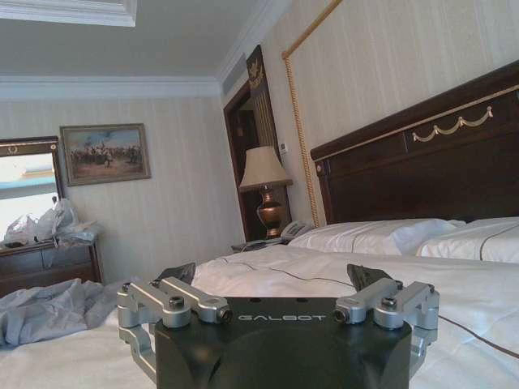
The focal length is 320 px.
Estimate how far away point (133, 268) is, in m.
3.30
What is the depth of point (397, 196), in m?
1.59
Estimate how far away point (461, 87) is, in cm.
122.4
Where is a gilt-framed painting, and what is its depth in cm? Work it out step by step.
Pixel: (107, 153)
Edge pixels: (102, 125), (108, 182)
Apparent span = √((108 - 102)² + (182 - 125)²) = 57 px
Actual span ≈ 61.1 cm
Depth = focal length · actual span / apparent span = 320 · 61.1 / 57 = 343.0 cm
